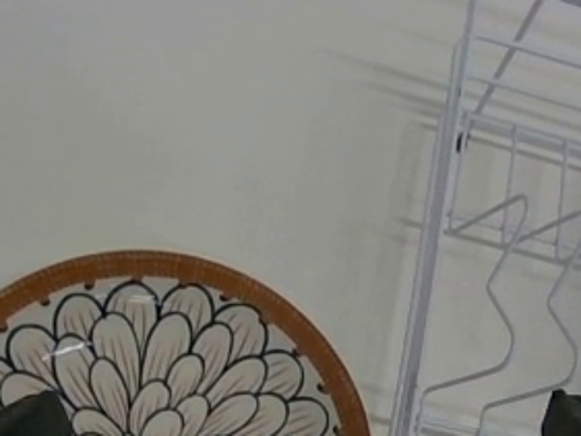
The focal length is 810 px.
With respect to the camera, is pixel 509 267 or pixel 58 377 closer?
pixel 58 377

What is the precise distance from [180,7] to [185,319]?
190mm

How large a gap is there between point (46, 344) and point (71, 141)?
114 mm

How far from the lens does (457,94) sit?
0.471 m

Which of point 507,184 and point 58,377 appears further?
point 507,184

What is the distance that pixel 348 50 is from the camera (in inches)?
18.99

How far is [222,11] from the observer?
18.89 inches

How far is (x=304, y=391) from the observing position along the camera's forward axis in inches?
14.81

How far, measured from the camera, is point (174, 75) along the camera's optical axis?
1.501 ft

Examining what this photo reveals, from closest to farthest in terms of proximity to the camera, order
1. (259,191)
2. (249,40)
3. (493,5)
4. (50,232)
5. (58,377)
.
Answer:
(58,377)
(50,232)
(259,191)
(249,40)
(493,5)

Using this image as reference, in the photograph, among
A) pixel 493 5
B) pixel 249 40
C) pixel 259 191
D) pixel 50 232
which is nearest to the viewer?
pixel 50 232

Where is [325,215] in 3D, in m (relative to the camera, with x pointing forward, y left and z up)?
(0.437, -0.019, 0.000)

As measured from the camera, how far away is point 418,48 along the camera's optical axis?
1.611 ft

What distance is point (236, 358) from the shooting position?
1.262ft

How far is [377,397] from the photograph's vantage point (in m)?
0.399

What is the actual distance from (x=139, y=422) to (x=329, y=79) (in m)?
0.220

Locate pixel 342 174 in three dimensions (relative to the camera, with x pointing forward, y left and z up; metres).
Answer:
(0.449, -0.029, 0.023)

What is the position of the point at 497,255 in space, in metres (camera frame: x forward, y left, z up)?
(0.444, -0.114, -0.021)

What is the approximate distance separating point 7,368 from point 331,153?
0.202 metres

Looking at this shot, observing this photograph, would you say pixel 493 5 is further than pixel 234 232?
Yes

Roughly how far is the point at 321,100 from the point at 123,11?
0.120 metres

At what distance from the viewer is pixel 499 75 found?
1.525 feet

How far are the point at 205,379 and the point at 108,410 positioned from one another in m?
0.047
